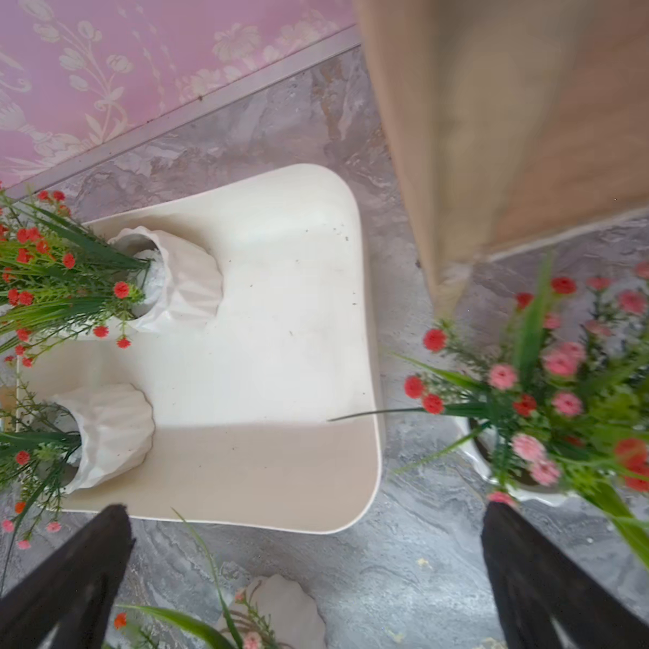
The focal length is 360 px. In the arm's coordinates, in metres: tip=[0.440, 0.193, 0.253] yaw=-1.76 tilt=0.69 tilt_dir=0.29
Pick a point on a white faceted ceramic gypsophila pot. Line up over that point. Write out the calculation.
White faceted ceramic gypsophila pot: at (111, 411)
Where the gripper would land: (398, 419)
Error right in the picture ≈ -0.268 m
Error up in the picture ≈ 0.000 m
Picture right, in the arm's axes = (cos(yaw), sin(yaw)) = (cos(-1.76), sin(-1.76)) = (-0.188, -0.982)
Picture up, in the arm's axes = (-sin(yaw), cos(yaw)) = (0.982, -0.188)
Move = error right × picture right + error up × picture up = -0.268 × (-0.188, -0.982) + 0.000 × (0.982, -0.188) = (0.050, 0.263) m
Target = tip + move = (0.440, 0.193) + (0.050, 0.263) = (0.490, 0.456) m
Length of the move = √(0.050² + 0.263²) = 0.268 m
Lined up before the move (within 0.02 m)? 0.268 ≥ 0.02, so no
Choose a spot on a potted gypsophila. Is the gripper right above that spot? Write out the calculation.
Potted gypsophila: at (601, 413)
Where the gripper would land: (398, 419)
Error right in the picture ≈ 0.093 m
Error up in the picture ≈ 0.023 m
Picture right, in the arm's axes = (cos(yaw), sin(yaw)) = (cos(-1.76), sin(-1.76)) = (-0.188, -0.982)
Picture up, in the arm's axes = (-sin(yaw), cos(yaw)) = (0.982, -0.188)
Move = error right × picture right + error up × picture up = 0.093 × (-0.188, -0.982) + 0.023 × (0.982, -0.188) = (0.005, -0.096) m
Target = tip + move = (0.440, 0.193) + (0.005, -0.096) = (0.445, 0.097) m
Length of the move = √(0.005² + (-0.096)²) = 0.096 m
Lined up (within 0.02 m)? 0.096 ≥ 0.02, so no
